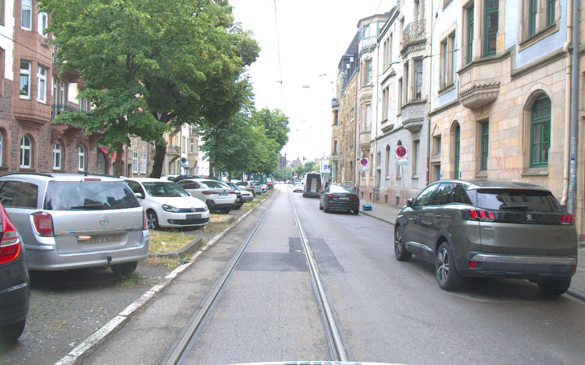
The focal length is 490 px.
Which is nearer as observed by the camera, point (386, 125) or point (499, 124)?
point (499, 124)

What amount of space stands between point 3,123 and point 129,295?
24545mm

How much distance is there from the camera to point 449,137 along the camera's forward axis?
2098 cm

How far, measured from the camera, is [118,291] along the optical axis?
6.35 m

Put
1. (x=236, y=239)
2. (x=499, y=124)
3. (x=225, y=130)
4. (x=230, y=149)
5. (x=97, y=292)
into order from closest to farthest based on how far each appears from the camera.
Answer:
1. (x=97, y=292)
2. (x=236, y=239)
3. (x=499, y=124)
4. (x=230, y=149)
5. (x=225, y=130)

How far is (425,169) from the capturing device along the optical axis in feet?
80.0

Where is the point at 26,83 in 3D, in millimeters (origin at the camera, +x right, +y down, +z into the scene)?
(-15397, -5233, 27963)

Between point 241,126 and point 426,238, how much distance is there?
29468 millimetres

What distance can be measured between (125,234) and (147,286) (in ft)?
2.48

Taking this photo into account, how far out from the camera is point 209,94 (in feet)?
66.2

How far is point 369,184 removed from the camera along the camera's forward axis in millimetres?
40282

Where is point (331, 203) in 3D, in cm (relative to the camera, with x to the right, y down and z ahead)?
(177, 119, 2544)

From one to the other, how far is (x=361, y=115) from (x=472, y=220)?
35813 mm

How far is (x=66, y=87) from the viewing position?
33.8m

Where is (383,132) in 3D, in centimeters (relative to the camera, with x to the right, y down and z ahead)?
(611, -319, 3494)

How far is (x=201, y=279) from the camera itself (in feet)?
24.4

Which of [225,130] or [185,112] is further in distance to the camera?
[225,130]

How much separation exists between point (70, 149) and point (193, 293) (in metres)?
31.6

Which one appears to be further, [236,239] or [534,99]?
[534,99]

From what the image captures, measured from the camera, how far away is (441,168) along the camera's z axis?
21.9 m

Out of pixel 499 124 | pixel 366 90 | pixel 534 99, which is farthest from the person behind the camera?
pixel 366 90

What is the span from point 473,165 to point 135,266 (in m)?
14.1

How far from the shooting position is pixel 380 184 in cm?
3551
